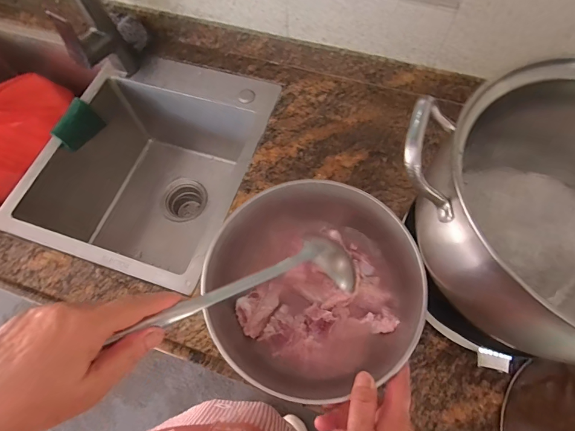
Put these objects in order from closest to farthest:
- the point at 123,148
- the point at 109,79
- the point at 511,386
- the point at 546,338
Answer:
the point at 546,338, the point at 511,386, the point at 109,79, the point at 123,148

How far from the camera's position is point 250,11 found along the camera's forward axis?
2.047ft

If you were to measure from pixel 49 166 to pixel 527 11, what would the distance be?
0.827 m

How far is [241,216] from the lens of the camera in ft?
1.404

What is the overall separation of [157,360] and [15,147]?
0.800 metres

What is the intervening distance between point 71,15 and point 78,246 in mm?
700

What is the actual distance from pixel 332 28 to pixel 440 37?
17.9 centimetres

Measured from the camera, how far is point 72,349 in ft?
0.799

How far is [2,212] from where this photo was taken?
23.37 inches

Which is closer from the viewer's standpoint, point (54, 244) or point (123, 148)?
point (54, 244)

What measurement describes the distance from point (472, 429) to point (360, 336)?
0.578 ft

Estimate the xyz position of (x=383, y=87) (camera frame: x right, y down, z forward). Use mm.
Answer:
(185, -245, 653)

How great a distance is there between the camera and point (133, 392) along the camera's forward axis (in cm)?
117.7

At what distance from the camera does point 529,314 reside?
35.6 cm

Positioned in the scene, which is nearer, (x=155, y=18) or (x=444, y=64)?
(x=444, y=64)

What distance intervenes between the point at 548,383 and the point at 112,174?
0.895m

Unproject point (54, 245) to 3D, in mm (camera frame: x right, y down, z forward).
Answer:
(-384, 50, 562)

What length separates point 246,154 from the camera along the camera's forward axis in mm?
609

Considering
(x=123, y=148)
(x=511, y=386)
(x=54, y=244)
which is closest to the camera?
(x=511, y=386)

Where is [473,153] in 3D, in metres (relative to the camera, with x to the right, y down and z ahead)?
(0.239, -0.079, 0.437)

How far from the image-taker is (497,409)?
425 mm

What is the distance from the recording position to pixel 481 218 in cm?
41.5

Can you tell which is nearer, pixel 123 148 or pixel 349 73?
pixel 349 73
